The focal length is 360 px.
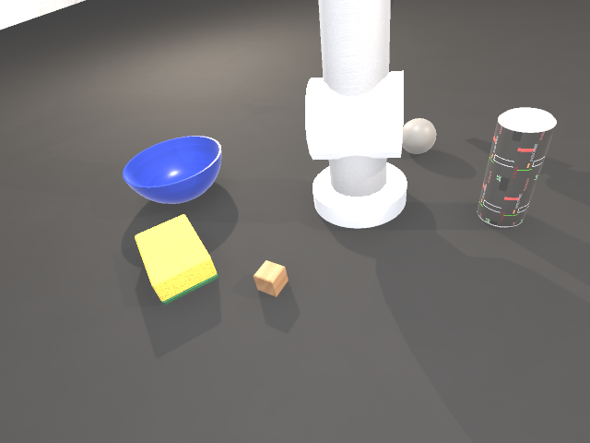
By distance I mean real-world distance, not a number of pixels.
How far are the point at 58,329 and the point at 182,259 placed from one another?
16.4cm

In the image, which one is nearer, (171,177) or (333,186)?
(333,186)

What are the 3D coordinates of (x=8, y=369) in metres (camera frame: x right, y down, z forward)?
(-0.308, 0.159, 0.385)

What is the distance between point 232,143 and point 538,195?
0.53 metres

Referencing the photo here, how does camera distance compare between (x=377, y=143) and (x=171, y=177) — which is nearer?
(x=377, y=143)

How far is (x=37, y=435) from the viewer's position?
1.070 ft

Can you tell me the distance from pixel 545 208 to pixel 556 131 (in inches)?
8.56

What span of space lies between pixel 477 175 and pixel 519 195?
0.13 m

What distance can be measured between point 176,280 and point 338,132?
251 millimetres

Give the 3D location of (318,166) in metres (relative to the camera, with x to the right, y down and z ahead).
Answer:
(0.040, -0.094, 0.612)

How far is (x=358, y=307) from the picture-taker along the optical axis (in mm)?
382

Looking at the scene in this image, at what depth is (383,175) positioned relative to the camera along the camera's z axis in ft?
1.55

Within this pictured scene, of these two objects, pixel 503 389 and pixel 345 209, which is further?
pixel 345 209

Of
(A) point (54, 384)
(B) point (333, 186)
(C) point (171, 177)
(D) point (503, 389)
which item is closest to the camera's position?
(D) point (503, 389)

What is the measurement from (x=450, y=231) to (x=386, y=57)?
221 millimetres

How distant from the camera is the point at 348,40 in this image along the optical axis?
1.217 ft

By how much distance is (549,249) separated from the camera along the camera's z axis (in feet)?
1.33

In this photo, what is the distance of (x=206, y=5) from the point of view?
2374 mm

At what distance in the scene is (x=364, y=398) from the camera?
0.31m

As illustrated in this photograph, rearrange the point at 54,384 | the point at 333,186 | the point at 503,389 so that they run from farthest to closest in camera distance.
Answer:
the point at 333,186 > the point at 54,384 > the point at 503,389

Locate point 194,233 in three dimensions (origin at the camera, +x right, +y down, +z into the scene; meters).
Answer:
(-0.130, 0.016, 0.460)

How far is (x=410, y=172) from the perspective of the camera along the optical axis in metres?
0.56

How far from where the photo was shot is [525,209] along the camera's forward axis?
0.42 meters
